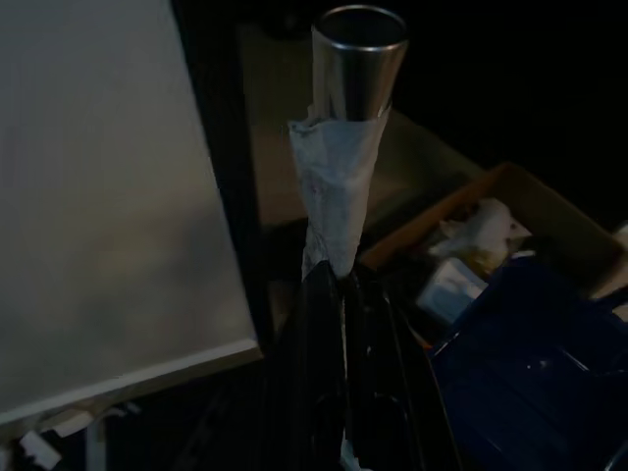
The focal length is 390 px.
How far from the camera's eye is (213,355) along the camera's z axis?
2.173 feet

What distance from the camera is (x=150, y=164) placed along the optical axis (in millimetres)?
289

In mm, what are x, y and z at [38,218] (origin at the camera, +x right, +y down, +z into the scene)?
(-208, -14, 292)

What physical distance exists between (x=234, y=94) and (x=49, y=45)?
0.102 meters

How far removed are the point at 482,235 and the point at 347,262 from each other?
0.735m

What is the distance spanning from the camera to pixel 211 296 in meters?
0.503

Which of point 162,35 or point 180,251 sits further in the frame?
point 180,251

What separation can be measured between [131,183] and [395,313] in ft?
0.898

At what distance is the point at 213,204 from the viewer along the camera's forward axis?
35.3cm

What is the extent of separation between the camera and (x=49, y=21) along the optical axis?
18.9cm

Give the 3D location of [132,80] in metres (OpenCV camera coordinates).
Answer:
(-0.108, -0.093, 0.231)

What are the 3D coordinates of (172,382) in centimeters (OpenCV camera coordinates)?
(-25.1, 25.4, 68.6)

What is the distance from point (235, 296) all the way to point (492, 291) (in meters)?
0.375

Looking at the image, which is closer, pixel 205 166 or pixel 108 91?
pixel 108 91

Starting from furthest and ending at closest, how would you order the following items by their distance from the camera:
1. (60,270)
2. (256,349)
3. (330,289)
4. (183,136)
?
(256,349)
(60,270)
(183,136)
(330,289)

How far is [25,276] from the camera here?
34.2cm

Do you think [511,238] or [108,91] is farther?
[511,238]

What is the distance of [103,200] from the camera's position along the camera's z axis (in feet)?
0.989

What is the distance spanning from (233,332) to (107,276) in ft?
0.910

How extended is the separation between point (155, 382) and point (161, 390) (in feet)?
0.156

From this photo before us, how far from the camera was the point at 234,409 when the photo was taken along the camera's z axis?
0.689 metres

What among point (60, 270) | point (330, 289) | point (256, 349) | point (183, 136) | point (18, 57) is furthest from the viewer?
point (256, 349)

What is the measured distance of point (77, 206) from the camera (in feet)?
0.972
